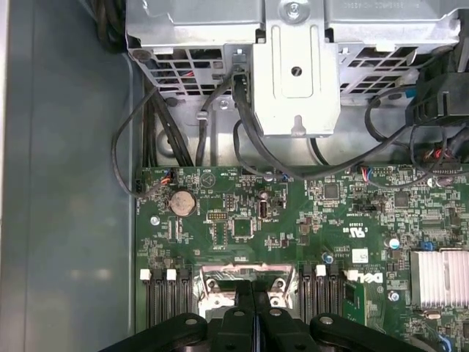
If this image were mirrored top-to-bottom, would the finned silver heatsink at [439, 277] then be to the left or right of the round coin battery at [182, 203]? right
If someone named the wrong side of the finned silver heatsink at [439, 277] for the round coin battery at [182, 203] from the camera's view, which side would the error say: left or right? right
